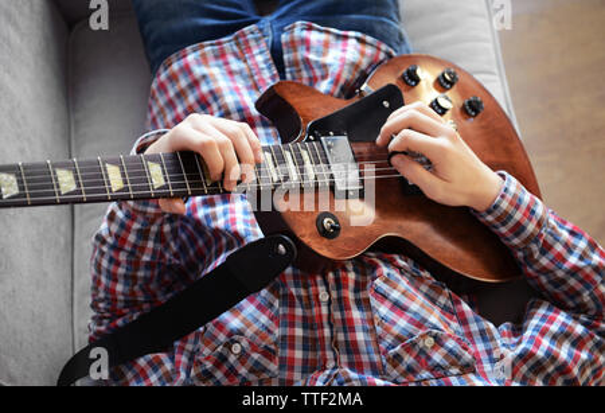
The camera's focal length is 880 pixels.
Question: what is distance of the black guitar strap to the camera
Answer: 3.8 ft

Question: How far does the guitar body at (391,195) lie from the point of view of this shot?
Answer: 4.0 ft

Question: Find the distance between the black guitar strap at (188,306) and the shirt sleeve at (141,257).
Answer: 0.4 ft

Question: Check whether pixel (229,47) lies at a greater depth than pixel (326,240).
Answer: Yes

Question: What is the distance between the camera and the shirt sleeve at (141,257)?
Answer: 4.0 ft

